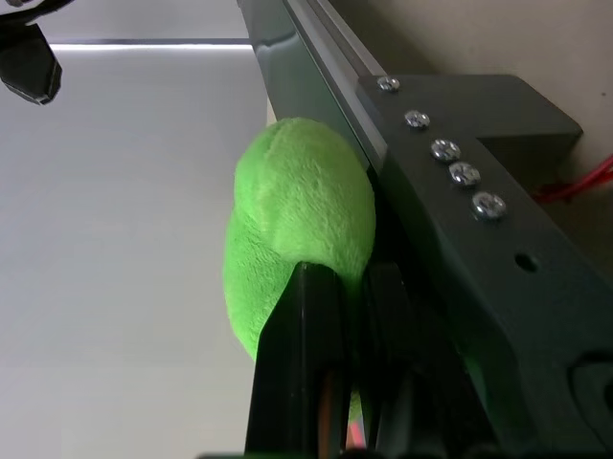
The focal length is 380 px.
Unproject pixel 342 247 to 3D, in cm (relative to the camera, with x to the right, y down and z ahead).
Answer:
(0.8, 0.4, 8.1)

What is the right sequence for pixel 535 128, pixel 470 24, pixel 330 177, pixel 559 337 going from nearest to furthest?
pixel 559 337 < pixel 330 177 < pixel 535 128 < pixel 470 24

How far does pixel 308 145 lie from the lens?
0.301 ft

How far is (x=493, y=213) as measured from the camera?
8.6cm

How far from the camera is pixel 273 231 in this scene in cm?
9.0

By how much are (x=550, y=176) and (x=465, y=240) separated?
0.242 feet

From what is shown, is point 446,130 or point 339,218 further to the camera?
point 446,130

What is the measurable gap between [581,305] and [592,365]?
0.01 metres

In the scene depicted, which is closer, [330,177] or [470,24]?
[330,177]

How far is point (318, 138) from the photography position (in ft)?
0.31

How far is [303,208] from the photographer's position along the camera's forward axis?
84mm

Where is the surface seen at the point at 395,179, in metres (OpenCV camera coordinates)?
(0.023, -0.013, 0.097)

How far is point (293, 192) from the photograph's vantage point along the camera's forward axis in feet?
0.28

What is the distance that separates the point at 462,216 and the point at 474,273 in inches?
0.63

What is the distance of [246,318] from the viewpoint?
103 mm

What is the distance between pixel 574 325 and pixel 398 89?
89mm

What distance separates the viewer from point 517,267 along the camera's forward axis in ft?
0.25

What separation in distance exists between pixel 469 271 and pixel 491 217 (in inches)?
0.71

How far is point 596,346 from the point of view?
64 mm

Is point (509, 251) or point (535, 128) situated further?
point (535, 128)

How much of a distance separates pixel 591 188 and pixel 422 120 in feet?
0.19

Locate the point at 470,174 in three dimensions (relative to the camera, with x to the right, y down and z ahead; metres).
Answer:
(0.041, -0.014, 0.094)

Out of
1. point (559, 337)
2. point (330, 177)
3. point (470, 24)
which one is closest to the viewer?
point (559, 337)
